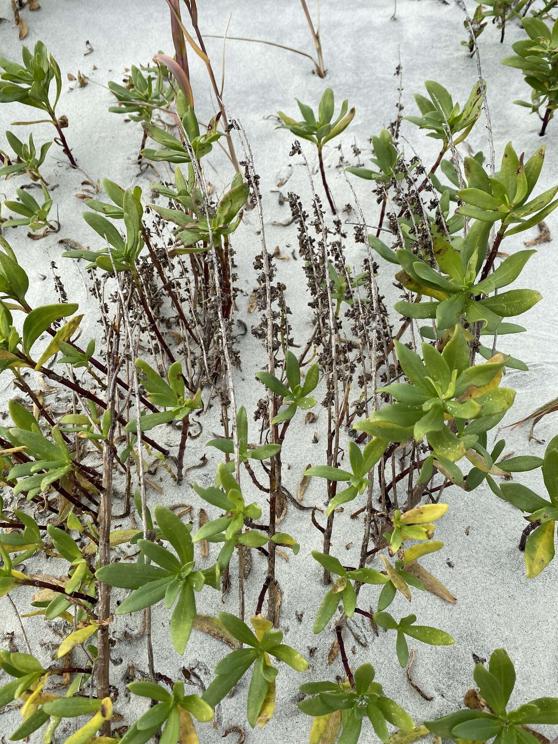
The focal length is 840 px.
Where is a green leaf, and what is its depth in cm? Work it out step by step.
Location: (129, 574)
Edges: (95, 575), (168, 574)
Apparent span = sqrt((168 - 95)^2 + (575 - 574)^2) = 73 px
True span ≈ 4.7 cm
Distance = focal length * true span / apparent span = 840 * 4.7 / 73 = 54.1 cm
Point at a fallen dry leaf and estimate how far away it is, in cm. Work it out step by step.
Location: (203, 542)
Edges: (202, 509), (205, 557)
Apparent span = sqrt((205 - 202)^2 + (557 - 509)^2) = 48 px
True span ≈ 4.1 cm
Distance = focal length * true span / apparent span = 840 * 4.1 / 48 = 71.7 cm
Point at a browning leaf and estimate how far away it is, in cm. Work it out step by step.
Location: (431, 582)
Edges: (408, 565), (456, 601)
Apparent span = sqrt((456 - 408)^2 + (601 - 565)^2) = 60 px
True span ≈ 4.2 cm
Distance = focal length * true span / apparent span = 840 * 4.2 / 60 = 58.8 cm
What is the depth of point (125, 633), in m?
0.65
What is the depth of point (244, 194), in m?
0.71
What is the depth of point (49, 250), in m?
0.94
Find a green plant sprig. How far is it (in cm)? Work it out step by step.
Location: (320, 128)
Edges: (326, 88), (333, 213)
Apparent span = sqrt((333 - 326)^2 + (213 - 88)^2) = 125 px
True span ≈ 12.4 cm
Distance = focal length * true span / apparent span = 840 * 12.4 / 125 = 83.3 cm
